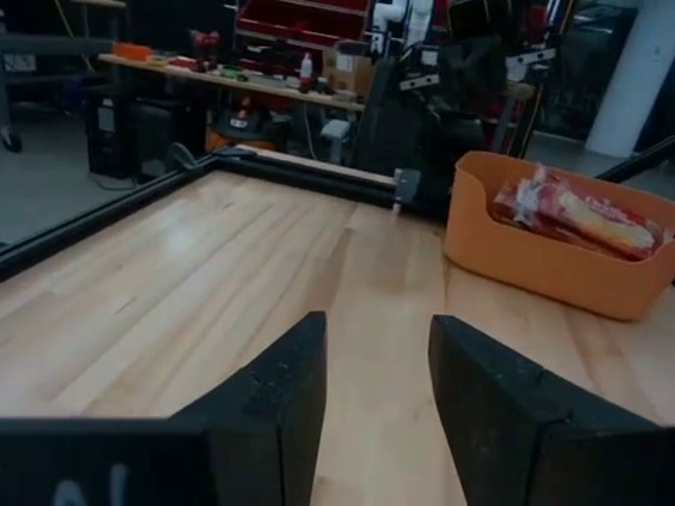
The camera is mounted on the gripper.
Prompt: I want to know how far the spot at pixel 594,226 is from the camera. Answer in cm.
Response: 50 centimeters

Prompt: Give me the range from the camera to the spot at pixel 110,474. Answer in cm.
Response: 3 centimeters

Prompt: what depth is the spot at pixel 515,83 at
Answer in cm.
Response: 50 centimeters

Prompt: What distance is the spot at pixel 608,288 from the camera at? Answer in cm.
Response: 49 centimeters

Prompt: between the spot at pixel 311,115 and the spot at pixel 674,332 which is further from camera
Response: the spot at pixel 311,115

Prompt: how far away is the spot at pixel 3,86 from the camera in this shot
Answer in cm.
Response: 322 centimeters

